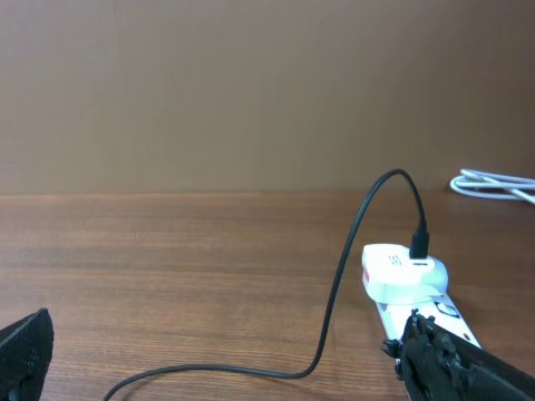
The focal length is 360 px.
The side of the gripper that the charger near (x=390, y=276) is on is the right.
The charger near (x=390, y=276) lies ahead of the gripper tips, along the gripper axis, by 195 millimetres.
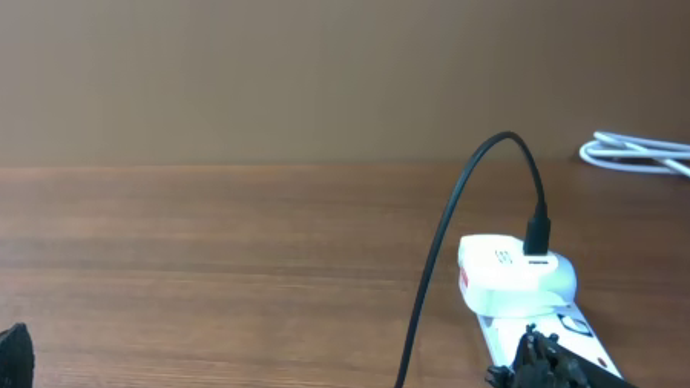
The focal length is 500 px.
The side of the gripper that the socket near (x=523, y=289) is on is the right.
The socket near (x=523, y=289) lies ahead of the gripper tips, along the gripper axis, by 187 millimetres.
